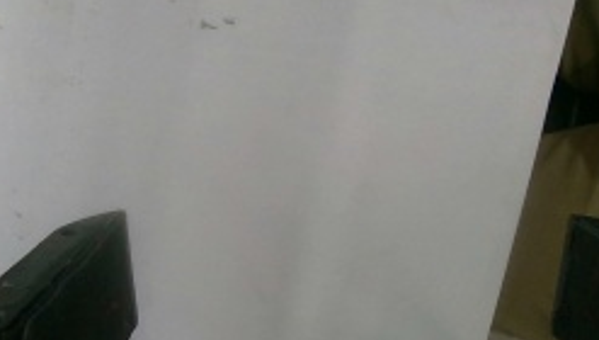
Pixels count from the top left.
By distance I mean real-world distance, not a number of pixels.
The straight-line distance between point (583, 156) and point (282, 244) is 0.257 m.
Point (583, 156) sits 0.385 m from the camera.
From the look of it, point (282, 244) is 0.250 m from the camera.
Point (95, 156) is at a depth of 0.243 m.
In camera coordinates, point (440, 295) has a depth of 0.255 m.
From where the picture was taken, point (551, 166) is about 0.388 m away.
